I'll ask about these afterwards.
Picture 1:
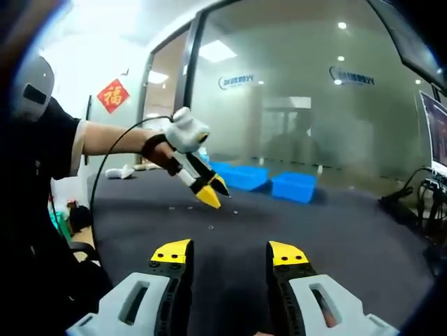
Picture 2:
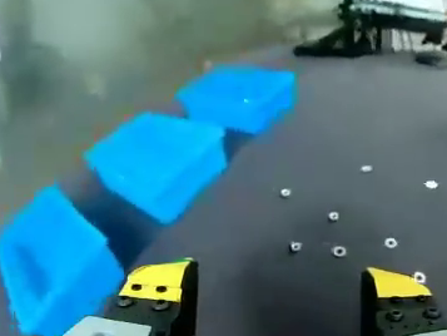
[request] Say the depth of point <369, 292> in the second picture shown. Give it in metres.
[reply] It's roughly 0.084 m from the lens.
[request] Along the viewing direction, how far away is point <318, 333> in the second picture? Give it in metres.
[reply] 0.147 m.
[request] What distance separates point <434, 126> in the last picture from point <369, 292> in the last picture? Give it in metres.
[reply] 0.326 m or so.
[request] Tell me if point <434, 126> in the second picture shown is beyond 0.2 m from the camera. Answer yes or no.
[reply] Yes
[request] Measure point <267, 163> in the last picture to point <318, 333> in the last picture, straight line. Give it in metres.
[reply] approx 0.203 m
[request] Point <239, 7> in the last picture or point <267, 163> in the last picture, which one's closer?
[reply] It looks like point <267, 163> in the last picture is nearer.
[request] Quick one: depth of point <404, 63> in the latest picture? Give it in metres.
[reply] 0.487 m.
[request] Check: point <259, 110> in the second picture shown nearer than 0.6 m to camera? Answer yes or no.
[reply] Yes
